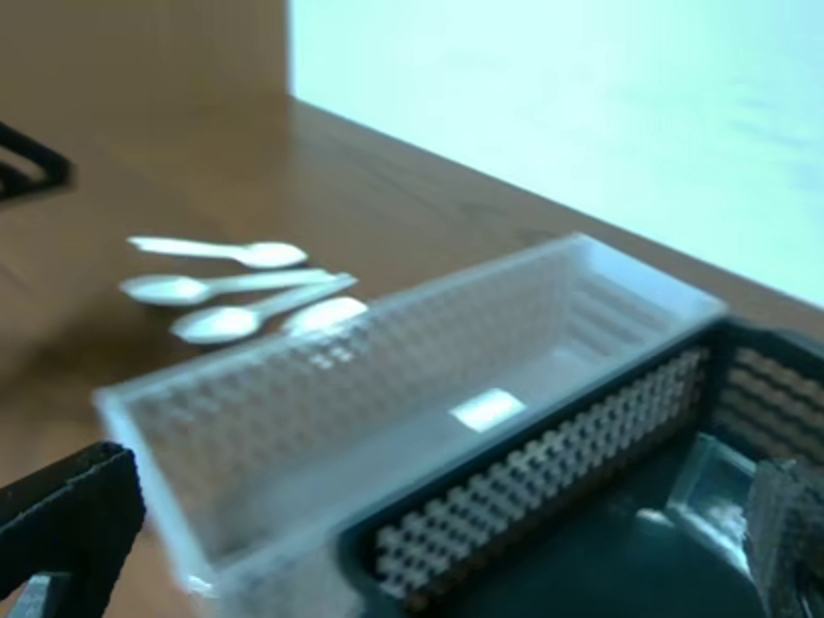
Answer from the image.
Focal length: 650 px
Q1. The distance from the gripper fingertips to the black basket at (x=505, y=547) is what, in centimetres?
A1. about 26.5 cm

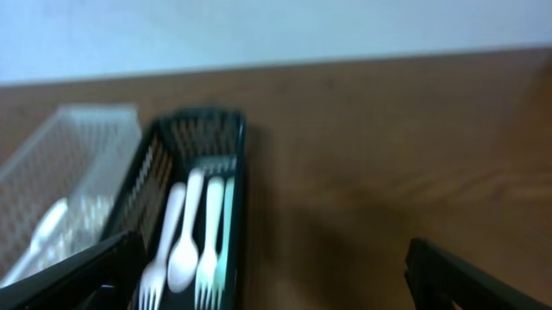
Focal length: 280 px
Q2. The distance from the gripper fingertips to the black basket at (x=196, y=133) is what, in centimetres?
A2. about 31.5 cm

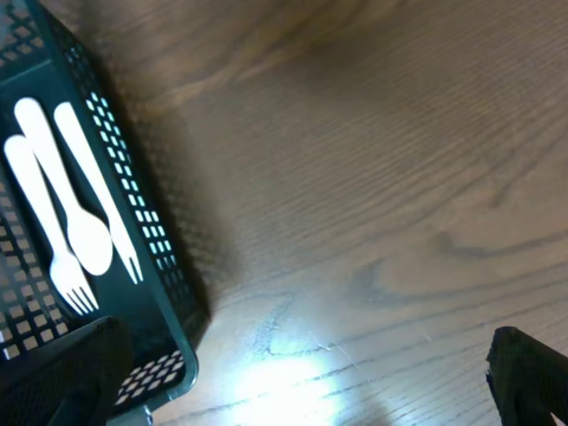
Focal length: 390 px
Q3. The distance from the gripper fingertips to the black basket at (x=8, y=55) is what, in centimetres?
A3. about 35.0 cm

